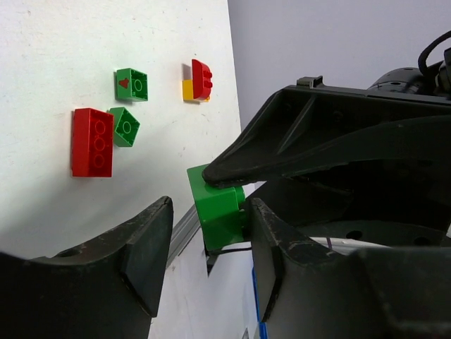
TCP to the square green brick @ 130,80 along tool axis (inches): 7.4
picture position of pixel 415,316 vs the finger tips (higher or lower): lower
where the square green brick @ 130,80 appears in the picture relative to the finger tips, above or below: above
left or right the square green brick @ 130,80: left
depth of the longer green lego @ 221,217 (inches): 5.2
